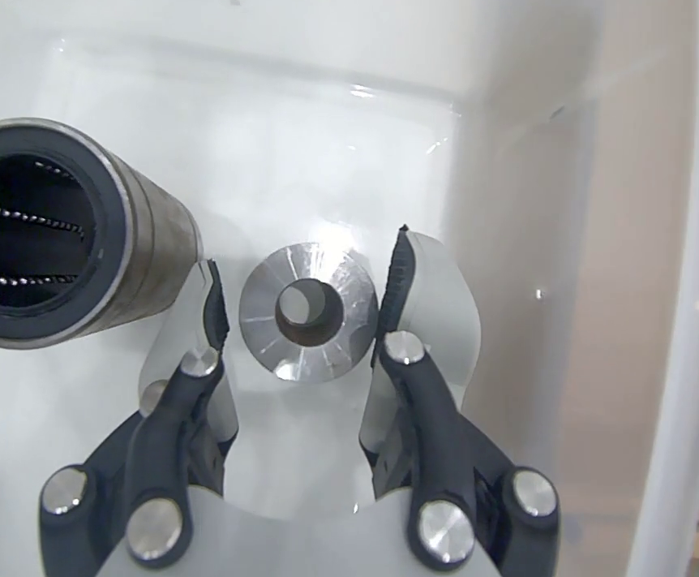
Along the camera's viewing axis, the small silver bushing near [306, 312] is 10.5 cm out.
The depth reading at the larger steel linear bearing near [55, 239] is 11.3 cm.
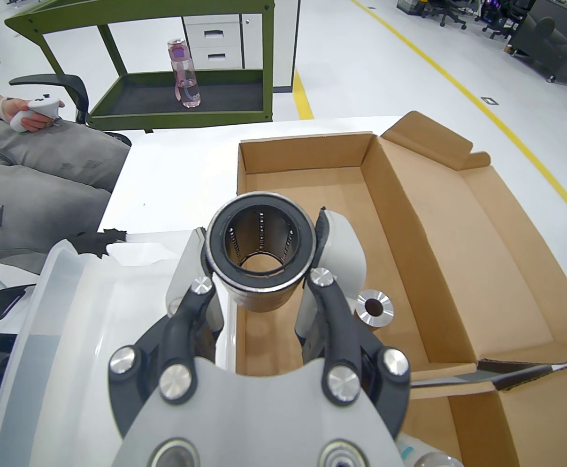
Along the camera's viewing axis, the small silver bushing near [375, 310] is 23.9 cm out.
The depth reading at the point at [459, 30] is 275.4 cm.
